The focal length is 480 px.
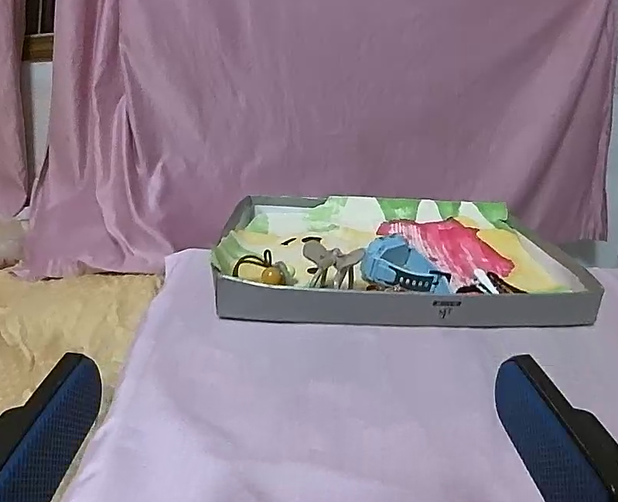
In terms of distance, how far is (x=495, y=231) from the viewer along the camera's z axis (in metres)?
0.57

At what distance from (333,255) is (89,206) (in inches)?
32.03

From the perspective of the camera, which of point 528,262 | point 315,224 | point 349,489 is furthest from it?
point 315,224

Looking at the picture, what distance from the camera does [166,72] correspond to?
1.03 metres

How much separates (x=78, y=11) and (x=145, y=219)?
1.865ft

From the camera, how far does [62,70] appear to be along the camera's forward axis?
1.00 meters

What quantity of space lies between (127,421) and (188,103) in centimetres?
94.3

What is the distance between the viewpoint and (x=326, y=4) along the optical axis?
105.6 centimetres

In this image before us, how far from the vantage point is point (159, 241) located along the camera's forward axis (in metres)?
0.91

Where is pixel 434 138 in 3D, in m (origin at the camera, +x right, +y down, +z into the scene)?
(0.325, -0.289, 1.178)

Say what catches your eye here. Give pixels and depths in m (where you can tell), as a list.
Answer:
- tan clip (334, 265): 0.379 m
- pink-covered table (322, 459): 0.242 m
- blue bracelet (396, 267)
- yellow bead (268, 274)
- shallow grey box (408, 309): 0.365 m

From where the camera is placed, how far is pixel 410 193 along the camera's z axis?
1.21 metres

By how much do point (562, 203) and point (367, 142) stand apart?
611 millimetres

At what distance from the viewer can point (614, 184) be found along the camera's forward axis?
52.37 inches

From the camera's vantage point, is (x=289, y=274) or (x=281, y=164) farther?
(x=281, y=164)

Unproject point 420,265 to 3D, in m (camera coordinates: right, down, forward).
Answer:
(0.105, 0.015, 0.443)

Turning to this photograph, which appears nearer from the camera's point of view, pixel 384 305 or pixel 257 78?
pixel 384 305

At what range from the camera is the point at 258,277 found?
423mm
